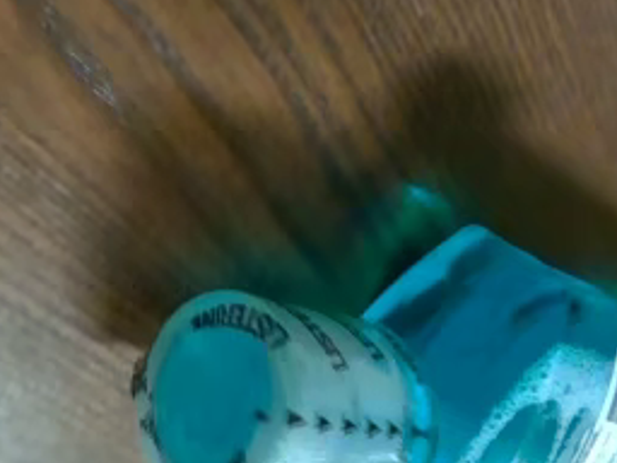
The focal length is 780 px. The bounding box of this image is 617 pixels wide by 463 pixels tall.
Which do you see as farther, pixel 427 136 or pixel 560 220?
pixel 560 220

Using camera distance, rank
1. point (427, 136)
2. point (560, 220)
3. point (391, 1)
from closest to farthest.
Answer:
point (391, 1) → point (427, 136) → point (560, 220)

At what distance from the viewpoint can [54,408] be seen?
117 mm

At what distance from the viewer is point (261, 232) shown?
13.0 centimetres

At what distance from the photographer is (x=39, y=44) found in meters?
0.091

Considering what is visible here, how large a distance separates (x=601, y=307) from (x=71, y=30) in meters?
0.106

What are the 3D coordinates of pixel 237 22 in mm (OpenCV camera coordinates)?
(-10, -29, 109)

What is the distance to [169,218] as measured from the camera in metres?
0.116

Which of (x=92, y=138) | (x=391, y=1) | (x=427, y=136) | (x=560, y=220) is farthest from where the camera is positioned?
(x=560, y=220)

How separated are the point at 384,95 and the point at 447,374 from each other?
1.86 inches

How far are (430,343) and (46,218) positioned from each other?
0.071 m

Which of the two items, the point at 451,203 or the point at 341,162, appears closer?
the point at 341,162

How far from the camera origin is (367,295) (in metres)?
0.156

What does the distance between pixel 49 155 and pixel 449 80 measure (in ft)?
0.245

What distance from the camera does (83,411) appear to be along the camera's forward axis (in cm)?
12.1

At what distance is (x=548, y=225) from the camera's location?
187 millimetres

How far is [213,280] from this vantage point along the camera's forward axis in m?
0.127

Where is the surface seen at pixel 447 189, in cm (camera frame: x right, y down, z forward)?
(2.5, -0.8, 15.8)

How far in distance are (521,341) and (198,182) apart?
0.061 metres

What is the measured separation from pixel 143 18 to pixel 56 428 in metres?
0.065

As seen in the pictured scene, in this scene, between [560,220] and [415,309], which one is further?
[560,220]

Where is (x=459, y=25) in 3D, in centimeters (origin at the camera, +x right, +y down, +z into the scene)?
(2.4, -3.4, 13.9)

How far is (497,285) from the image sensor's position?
0.480ft
